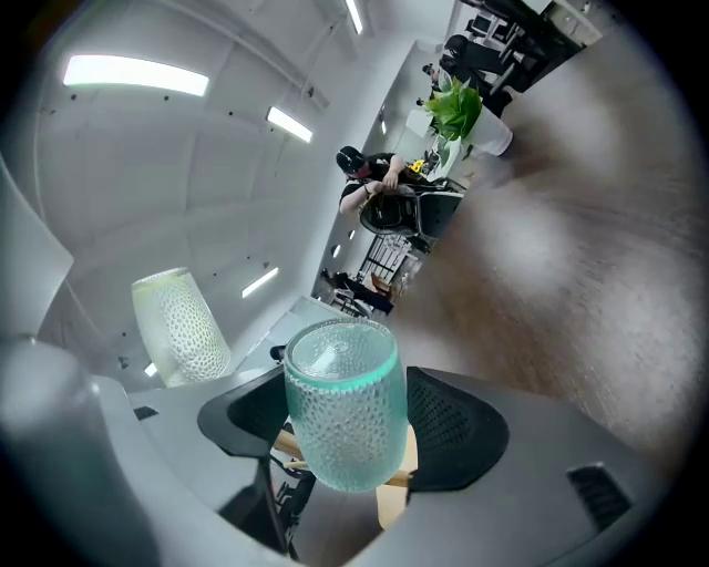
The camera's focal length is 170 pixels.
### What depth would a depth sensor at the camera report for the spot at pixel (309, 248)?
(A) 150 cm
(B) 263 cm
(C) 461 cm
C

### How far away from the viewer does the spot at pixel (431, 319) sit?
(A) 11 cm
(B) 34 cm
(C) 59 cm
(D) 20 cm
B

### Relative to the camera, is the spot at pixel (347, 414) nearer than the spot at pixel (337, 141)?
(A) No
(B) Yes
B

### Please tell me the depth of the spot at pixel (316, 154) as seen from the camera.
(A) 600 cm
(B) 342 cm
B

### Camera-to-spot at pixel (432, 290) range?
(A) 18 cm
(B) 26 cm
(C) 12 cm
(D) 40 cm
D

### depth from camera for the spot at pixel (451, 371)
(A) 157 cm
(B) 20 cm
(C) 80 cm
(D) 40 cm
B

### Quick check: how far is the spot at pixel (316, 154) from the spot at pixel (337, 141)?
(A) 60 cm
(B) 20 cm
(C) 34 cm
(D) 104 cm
A

